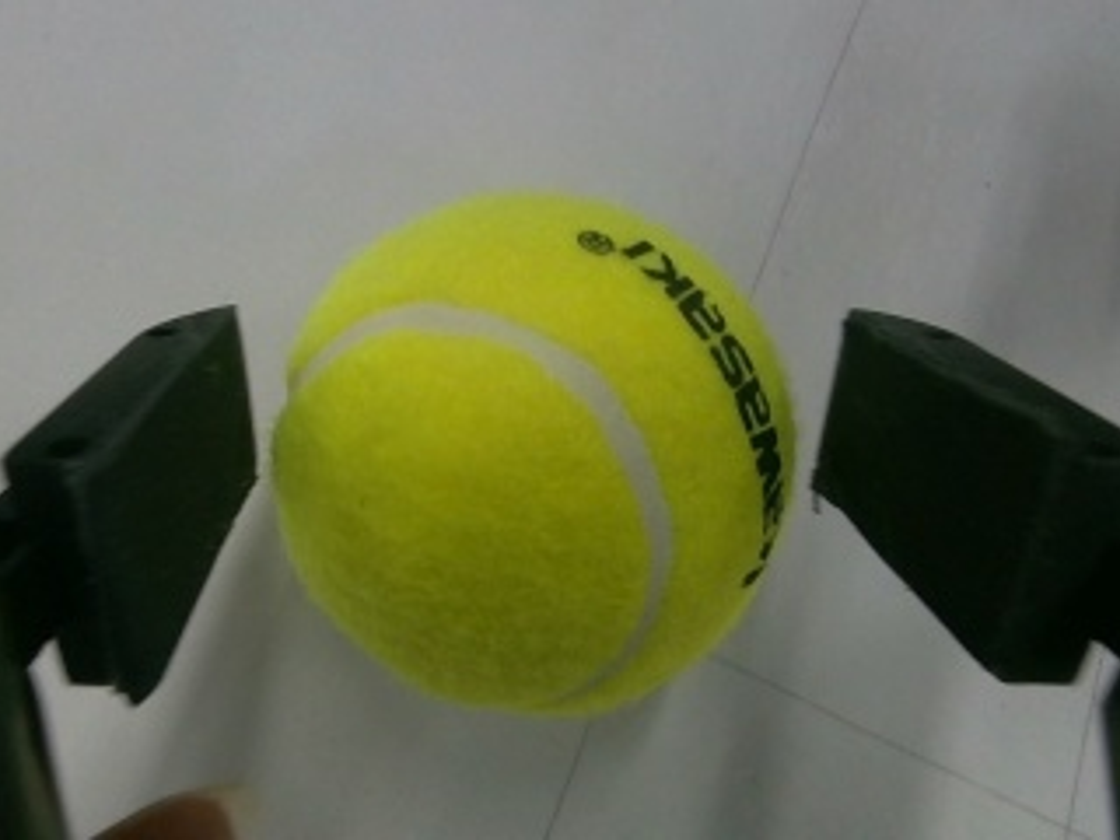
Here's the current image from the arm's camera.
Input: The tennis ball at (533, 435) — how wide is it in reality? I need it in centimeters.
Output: 5.6
